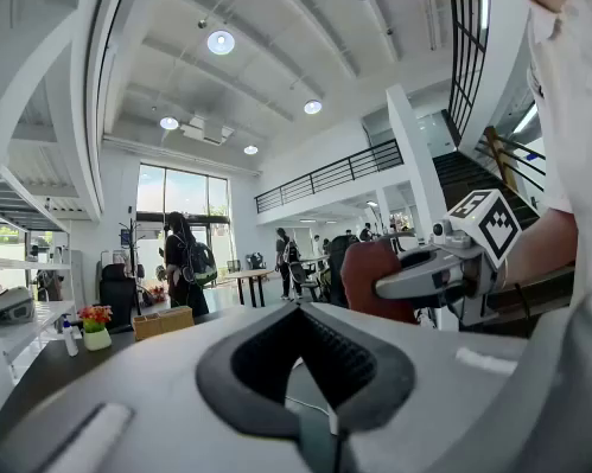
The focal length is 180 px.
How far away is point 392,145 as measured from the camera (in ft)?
13.961

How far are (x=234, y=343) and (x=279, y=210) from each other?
674.5 centimetres

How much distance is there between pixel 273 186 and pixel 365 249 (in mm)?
7010

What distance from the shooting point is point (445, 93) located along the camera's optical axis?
326.4 centimetres

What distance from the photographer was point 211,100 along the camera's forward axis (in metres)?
4.161

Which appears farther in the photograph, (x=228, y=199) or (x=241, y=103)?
(x=228, y=199)

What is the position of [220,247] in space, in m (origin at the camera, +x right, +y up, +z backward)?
(-2.790, -0.433, -6.330)

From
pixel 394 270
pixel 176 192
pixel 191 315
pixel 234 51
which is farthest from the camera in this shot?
pixel 176 192

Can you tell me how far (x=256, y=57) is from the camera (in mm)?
3215

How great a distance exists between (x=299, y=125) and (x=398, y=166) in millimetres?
3732

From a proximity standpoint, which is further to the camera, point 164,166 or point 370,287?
point 164,166

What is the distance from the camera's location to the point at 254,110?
4.877m

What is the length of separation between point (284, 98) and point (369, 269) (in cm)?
623.9

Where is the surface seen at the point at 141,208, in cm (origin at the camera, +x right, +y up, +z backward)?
(-500.9, 78.8, -468.9)

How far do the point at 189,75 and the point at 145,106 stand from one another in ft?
5.889

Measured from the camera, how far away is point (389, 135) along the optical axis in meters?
4.456

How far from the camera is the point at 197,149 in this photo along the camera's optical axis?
17.904 feet

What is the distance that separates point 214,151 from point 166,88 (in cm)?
279.2

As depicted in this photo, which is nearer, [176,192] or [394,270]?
[394,270]

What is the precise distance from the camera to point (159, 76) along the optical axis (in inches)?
113.40

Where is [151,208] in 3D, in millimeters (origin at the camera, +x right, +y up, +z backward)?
(-4789, 820, -4909)

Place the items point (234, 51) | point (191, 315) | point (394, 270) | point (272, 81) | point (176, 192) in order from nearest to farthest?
point (394, 270), point (191, 315), point (234, 51), point (272, 81), point (176, 192)

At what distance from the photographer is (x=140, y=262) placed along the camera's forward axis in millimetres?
4626
